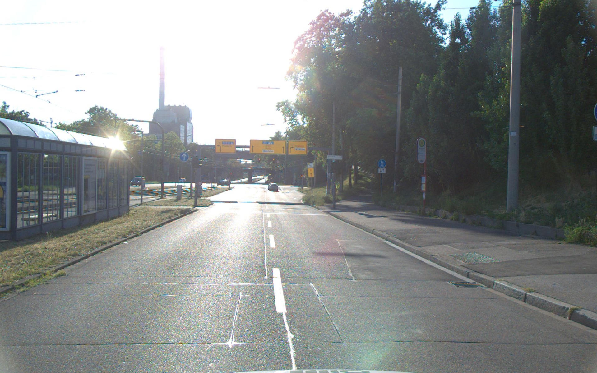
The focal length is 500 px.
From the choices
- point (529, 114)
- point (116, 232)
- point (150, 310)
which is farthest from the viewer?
point (529, 114)

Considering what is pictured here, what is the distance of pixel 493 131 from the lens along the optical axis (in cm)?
2284

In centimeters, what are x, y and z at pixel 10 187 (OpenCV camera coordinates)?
(-720, 10, 1232)

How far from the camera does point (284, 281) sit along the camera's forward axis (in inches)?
312

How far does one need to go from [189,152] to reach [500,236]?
2286cm

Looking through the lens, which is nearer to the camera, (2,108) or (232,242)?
(232,242)

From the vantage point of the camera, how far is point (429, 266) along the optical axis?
33.0ft

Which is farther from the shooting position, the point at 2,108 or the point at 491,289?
the point at 2,108

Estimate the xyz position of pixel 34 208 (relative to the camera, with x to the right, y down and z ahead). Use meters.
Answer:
(-7.20, 0.64, 13.45)

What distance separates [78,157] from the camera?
1627 centimetres

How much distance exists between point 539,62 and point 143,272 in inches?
613

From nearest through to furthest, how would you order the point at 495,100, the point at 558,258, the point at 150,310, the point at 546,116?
the point at 150,310
the point at 558,258
the point at 546,116
the point at 495,100

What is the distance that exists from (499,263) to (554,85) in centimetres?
943

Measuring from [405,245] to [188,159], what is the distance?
71.4 feet

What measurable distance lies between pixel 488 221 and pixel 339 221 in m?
7.03

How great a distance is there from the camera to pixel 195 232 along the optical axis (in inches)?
599

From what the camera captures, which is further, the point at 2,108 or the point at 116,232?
the point at 2,108

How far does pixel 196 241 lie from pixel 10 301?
6751 millimetres

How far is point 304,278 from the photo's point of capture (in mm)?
8193

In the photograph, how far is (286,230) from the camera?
657 inches

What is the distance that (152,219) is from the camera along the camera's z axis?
18.4 metres

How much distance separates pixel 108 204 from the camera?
1932cm

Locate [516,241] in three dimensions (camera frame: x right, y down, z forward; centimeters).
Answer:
(515, 134, 1211)
